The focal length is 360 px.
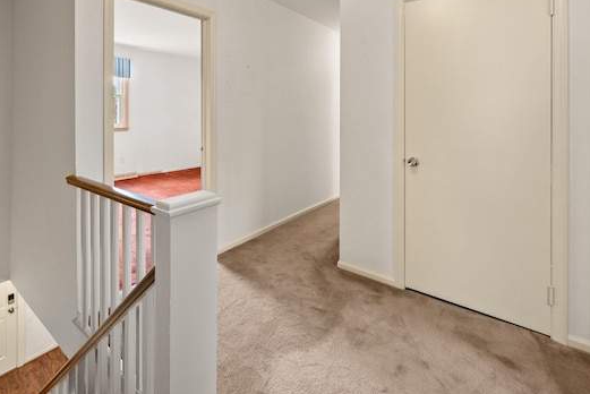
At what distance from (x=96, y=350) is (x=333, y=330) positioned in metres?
1.20

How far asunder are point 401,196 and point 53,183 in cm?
238

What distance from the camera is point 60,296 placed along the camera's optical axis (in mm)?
2315

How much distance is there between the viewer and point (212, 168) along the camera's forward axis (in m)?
2.98

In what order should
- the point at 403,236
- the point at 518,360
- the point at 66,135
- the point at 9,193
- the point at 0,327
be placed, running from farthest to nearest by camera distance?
the point at 0,327 → the point at 9,193 → the point at 403,236 → the point at 66,135 → the point at 518,360

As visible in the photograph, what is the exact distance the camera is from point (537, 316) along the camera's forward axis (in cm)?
207

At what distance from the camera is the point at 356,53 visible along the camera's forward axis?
265 cm

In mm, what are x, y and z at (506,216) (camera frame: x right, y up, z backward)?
(1222, -114, -2131)

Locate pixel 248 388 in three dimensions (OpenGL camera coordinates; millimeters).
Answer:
(-207, -848, -1577)

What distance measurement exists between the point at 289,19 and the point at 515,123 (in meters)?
2.72

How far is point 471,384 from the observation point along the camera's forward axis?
64.8 inches

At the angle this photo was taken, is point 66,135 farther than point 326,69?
No

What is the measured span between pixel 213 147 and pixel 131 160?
4623 mm

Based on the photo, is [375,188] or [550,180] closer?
[550,180]

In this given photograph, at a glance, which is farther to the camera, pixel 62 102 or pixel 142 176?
pixel 142 176

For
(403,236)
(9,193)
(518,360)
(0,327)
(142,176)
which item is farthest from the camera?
(142,176)

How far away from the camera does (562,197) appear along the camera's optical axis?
195 cm

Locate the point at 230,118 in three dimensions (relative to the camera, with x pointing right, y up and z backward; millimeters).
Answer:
(-580, 704, -3170)

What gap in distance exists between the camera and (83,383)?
1676 millimetres

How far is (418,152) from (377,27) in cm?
92

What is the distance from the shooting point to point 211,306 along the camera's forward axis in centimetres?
120

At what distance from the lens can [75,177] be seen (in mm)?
2020

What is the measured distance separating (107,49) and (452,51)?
7.00 feet
